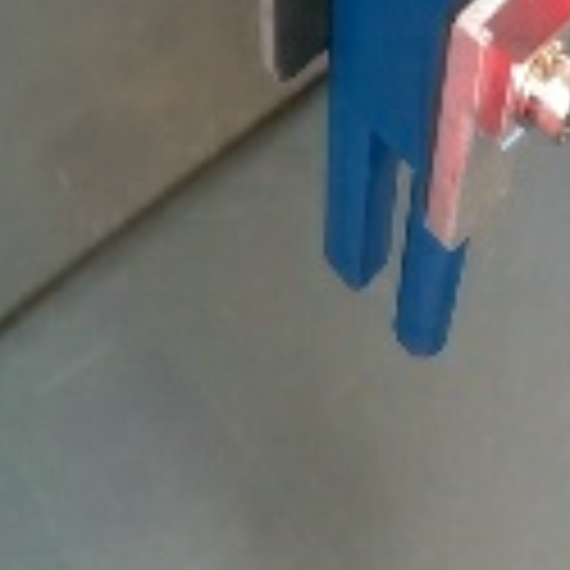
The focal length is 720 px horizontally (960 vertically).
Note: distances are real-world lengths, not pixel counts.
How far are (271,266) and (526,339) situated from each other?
4.06 inches

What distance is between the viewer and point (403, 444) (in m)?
0.26

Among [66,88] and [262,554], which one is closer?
[262,554]

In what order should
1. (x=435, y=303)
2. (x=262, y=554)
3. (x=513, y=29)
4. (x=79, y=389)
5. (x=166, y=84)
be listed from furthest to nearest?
(x=166, y=84)
(x=79, y=389)
(x=262, y=554)
(x=435, y=303)
(x=513, y=29)

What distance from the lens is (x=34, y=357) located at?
0.889 feet

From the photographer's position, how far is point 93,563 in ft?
0.78

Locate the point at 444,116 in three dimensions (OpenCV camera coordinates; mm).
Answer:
(27, -21, 117)

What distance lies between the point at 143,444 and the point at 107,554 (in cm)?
3.1

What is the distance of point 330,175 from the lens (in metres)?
0.18

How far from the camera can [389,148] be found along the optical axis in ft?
0.56

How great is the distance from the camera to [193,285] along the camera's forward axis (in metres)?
0.29

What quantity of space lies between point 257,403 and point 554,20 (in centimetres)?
17.8

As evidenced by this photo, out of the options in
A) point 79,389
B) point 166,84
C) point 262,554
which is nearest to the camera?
point 262,554

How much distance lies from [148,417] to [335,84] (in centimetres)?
13.4

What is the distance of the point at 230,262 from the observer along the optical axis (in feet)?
0.95

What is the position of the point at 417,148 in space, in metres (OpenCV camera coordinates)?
(0.028, -0.021, 0.147)

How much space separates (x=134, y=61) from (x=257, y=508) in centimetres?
14.0

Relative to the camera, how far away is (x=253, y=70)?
1.023ft

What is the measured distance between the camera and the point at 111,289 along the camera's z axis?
285 millimetres

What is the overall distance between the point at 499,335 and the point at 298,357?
0.258 ft

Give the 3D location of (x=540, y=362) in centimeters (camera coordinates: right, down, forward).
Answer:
(9.8, 2.2, 27.0)

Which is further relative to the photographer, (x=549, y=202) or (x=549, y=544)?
(x=549, y=202)

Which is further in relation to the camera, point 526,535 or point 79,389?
point 79,389
